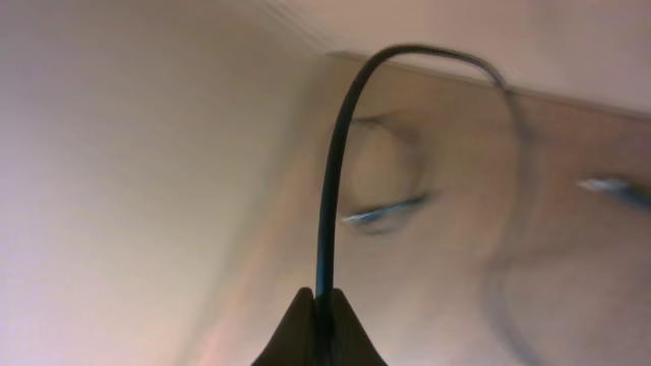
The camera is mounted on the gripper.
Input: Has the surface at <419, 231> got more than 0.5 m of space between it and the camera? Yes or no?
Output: no
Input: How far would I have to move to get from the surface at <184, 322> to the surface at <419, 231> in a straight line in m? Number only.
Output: 0.501
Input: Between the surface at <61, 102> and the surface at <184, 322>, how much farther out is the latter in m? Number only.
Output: 0.246
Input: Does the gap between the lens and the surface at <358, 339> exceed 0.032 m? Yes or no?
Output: yes
